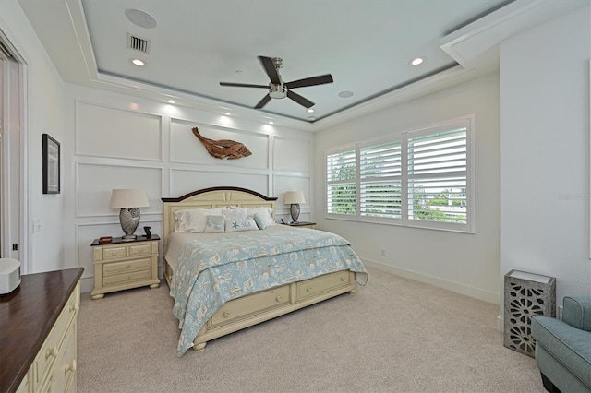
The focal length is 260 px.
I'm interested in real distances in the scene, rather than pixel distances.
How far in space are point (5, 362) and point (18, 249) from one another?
83.6 inches

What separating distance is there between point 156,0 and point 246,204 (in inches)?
128

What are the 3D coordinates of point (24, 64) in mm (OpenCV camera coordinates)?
(-2270, -1110, 2197)

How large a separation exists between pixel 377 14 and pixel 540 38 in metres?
1.44

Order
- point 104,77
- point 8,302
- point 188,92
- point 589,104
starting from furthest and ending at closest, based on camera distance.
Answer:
point 188,92
point 104,77
point 589,104
point 8,302

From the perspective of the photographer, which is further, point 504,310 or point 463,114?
point 463,114

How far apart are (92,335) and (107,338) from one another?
0.18m

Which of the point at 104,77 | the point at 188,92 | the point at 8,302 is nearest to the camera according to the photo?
the point at 8,302

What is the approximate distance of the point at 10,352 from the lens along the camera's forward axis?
2.59ft

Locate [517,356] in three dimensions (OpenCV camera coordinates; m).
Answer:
(1.84, 1.32, 2.17)

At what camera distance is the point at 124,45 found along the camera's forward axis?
2863mm

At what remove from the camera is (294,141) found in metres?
5.76

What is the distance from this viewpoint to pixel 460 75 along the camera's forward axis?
10.7ft

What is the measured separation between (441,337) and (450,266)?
1476mm

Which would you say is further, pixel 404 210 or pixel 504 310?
pixel 404 210

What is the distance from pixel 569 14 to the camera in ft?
7.10

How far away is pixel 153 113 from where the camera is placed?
13.4ft

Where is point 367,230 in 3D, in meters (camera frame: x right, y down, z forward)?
(1.32, 0.62, 4.83)

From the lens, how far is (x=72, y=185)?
139 inches

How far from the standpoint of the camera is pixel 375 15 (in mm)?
2400

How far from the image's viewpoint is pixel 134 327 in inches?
104

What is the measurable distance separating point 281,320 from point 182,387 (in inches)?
45.5
